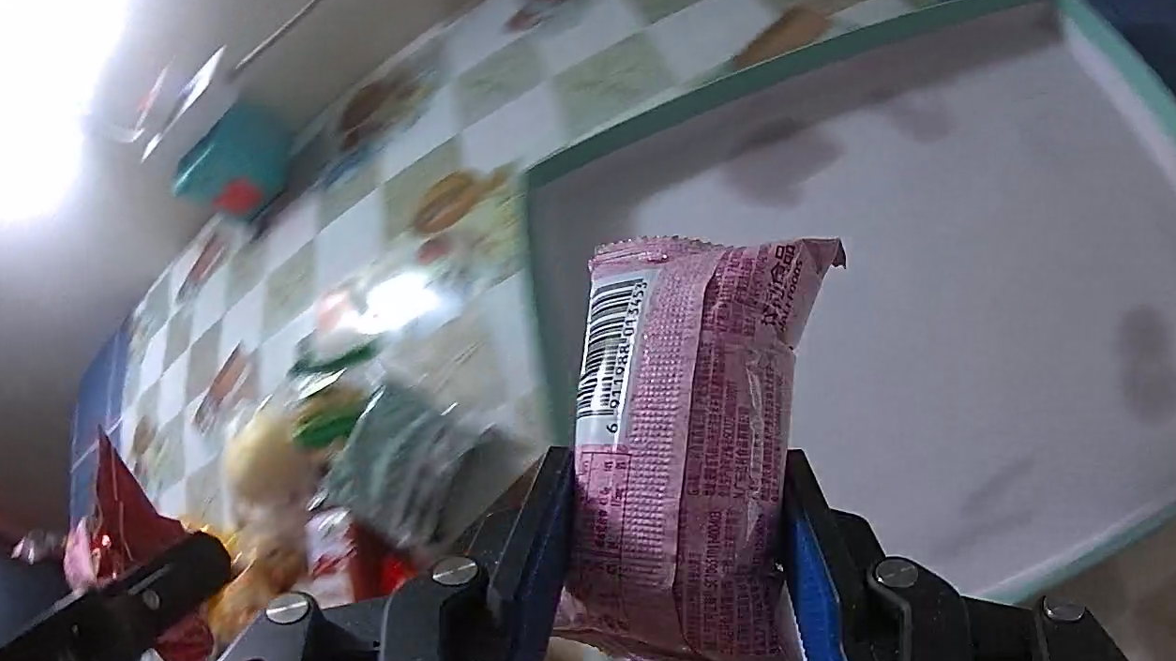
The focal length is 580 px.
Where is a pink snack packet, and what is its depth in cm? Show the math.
Pixel: (692, 329)
Edge pixels: (575, 452), (783, 468)
Apparent size = √((783 - 575)² + (468 - 452)²) = 209 px
Real size ≈ 3.8 cm
Distance from the camera = focal length · real size / apparent size = 580 · 3.8 / 209 = 10.5 cm
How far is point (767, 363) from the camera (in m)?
0.10
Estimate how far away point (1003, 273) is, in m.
0.20
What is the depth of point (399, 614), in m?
0.06
